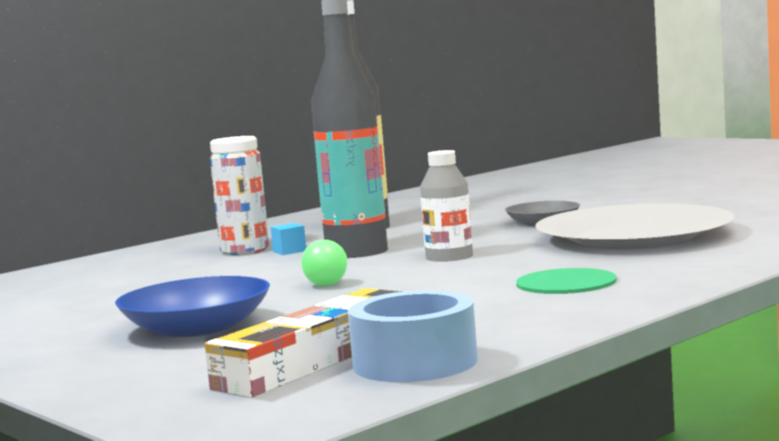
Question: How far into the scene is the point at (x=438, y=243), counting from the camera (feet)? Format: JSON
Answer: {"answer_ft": 4.5}

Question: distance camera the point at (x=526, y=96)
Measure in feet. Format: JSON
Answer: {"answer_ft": 7.1}

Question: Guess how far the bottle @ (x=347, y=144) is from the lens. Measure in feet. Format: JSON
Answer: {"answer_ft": 4.6}

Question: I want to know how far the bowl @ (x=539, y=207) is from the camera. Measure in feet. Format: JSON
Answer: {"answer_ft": 5.2}

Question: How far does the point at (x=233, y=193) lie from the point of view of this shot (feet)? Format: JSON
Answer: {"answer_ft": 4.9}

